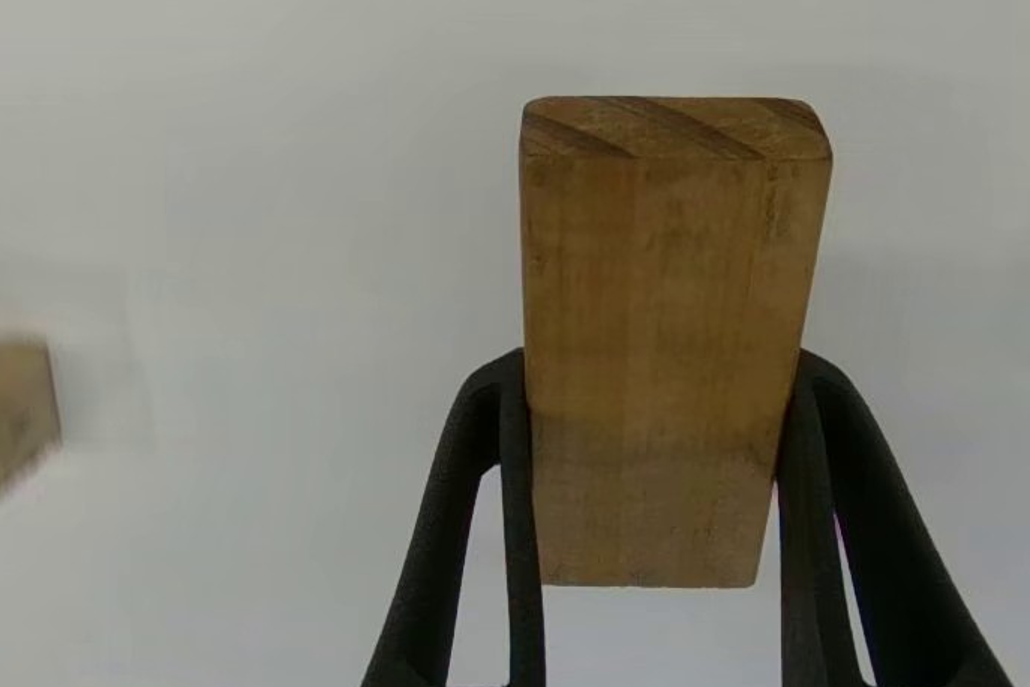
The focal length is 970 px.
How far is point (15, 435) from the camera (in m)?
0.251
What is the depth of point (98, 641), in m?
0.305
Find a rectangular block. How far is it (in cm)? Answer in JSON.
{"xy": [673, 183], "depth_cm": 11.0}
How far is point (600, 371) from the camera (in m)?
0.126
